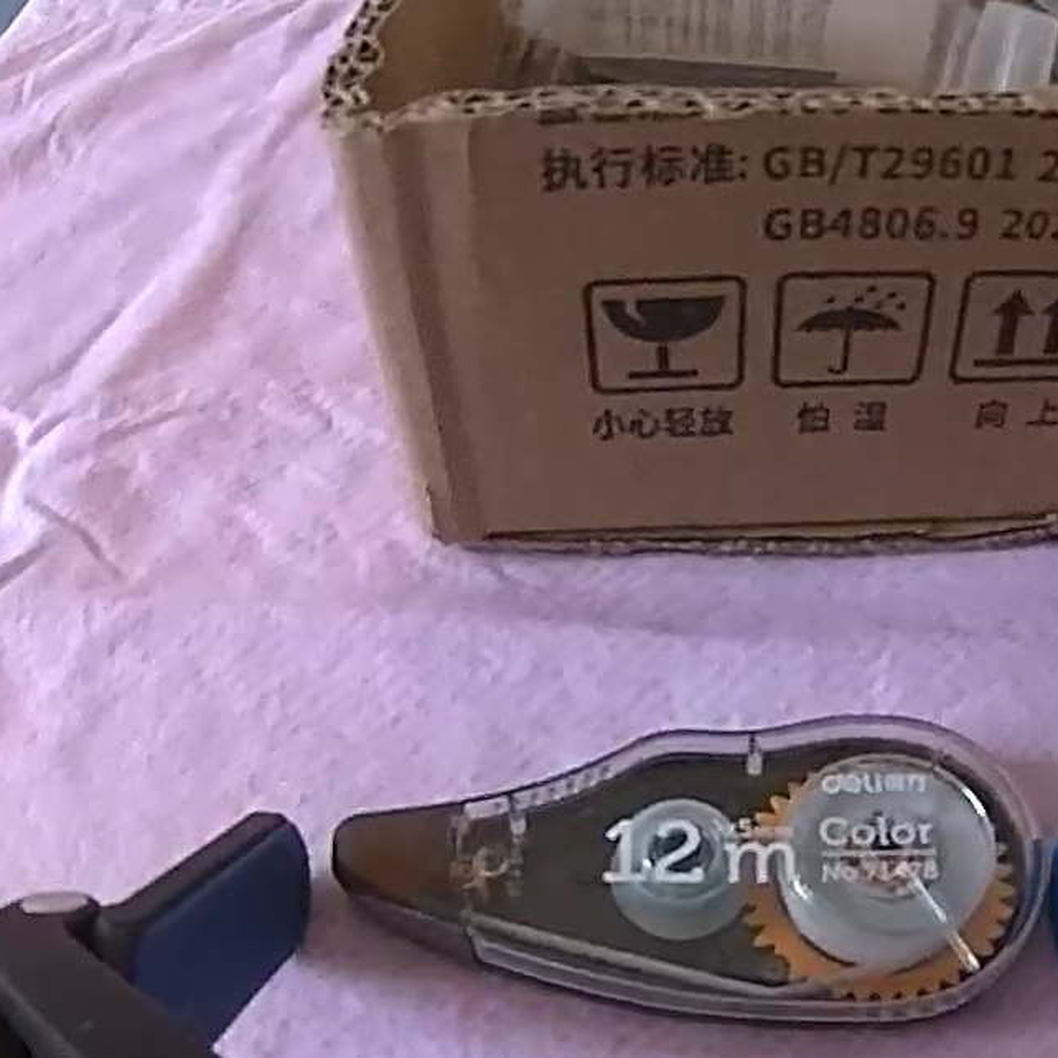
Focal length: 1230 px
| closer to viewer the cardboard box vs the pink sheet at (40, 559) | The cardboard box. |
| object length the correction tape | 3.3 inches. |
